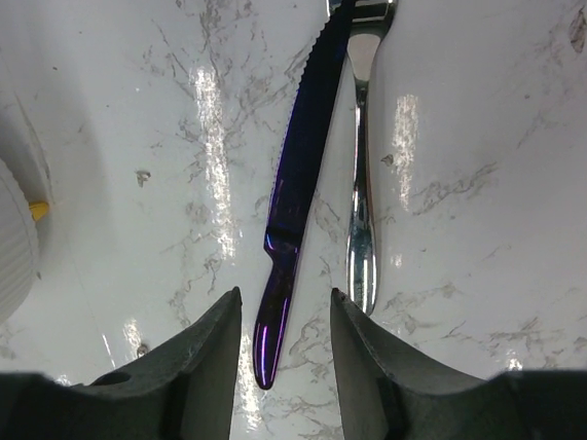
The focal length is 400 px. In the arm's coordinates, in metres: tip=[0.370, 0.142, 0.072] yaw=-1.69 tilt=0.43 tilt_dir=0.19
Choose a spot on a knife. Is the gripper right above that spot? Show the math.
Knife: at (299, 163)
Where the gripper would land: (301, 236)
Error right in the picture ≈ 0.000 m
Error up in the picture ≈ 0.036 m
Picture right, in the arm's axes = (cos(yaw), sin(yaw)) = (cos(-1.69), sin(-1.69)) = (-0.119, -0.993)
Picture up, in the arm's axes = (-sin(yaw), cos(yaw)) = (0.993, -0.119)
Move = error right × picture right + error up × picture up = 0.000 × (-0.119, -0.993) + 0.036 × (0.993, -0.119) = (0.036, -0.004) m
Goal = tip + move = (0.370, 0.142) + (0.036, -0.004) = (0.406, 0.138) m
Distance to move = √(0.036² + (-0.004)²) = 0.036 m
Lined up (within 0.02 m)? 0.036 ≥ 0.02, so no
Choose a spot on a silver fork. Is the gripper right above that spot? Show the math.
Silver fork: at (375, 11)
Where the gripper would land: (301, 236)
Error right in the picture ≈ 0.028 m
Error up in the picture ≈ 0.096 m
Picture right, in the arm's axes = (cos(yaw), sin(yaw)) = (cos(-1.69), sin(-1.69)) = (-0.119, -0.993)
Picture up, in the arm's axes = (-sin(yaw), cos(yaw)) = (0.993, -0.119)
Move = error right × picture right + error up × picture up = 0.028 × (-0.119, -0.993) + 0.096 × (0.993, -0.119) = (0.092, -0.039) m
Goal = tip + move = (0.370, 0.142) + (0.092, -0.039) = (0.462, 0.103) m
Distance to move = √(0.092² + (-0.039)²) = 0.100 m
Lined up (within 0.02 m)? 0.100 ≥ 0.02, so no
